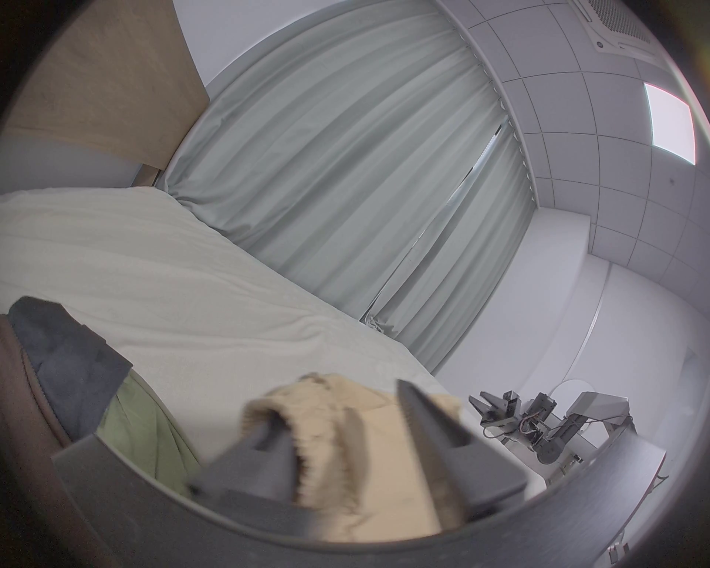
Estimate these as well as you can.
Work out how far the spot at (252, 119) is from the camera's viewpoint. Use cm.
65.9 centimetres.
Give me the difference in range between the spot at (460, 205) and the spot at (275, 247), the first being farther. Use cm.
The spot at (460, 205) is farther by 39.3 centimetres.
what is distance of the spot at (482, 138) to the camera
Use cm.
It's 120.0 centimetres away.
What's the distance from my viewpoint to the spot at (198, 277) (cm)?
It's 37.8 centimetres away.
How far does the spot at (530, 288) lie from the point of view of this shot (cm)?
Looks like 170.1 centimetres.
